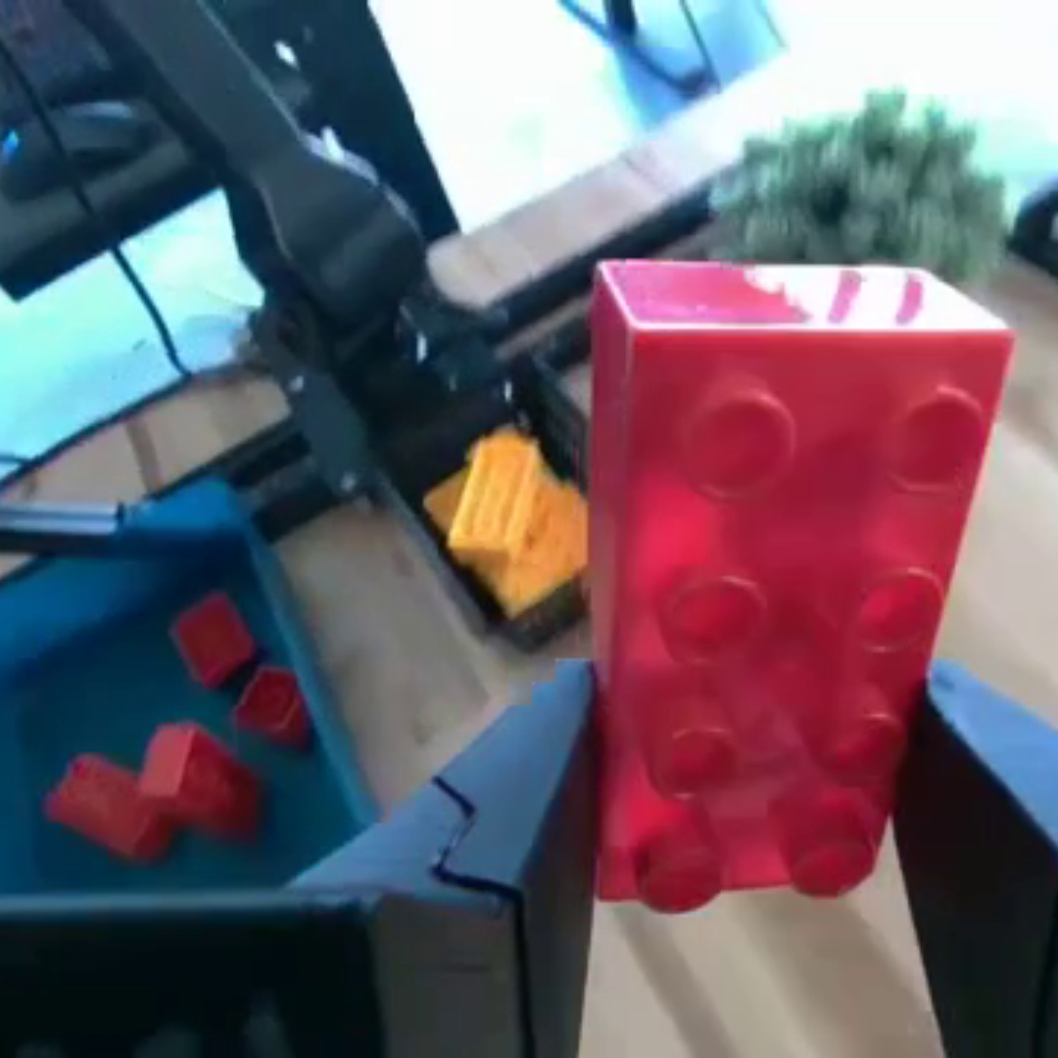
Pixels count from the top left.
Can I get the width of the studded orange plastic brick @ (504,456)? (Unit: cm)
4.0 centimetres

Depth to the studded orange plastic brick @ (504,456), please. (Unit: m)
0.516 metres

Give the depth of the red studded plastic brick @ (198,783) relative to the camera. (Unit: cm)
42.9 centimetres

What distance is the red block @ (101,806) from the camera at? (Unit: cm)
46.1 centimetres

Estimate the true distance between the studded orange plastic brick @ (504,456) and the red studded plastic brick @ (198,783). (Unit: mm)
217 millimetres

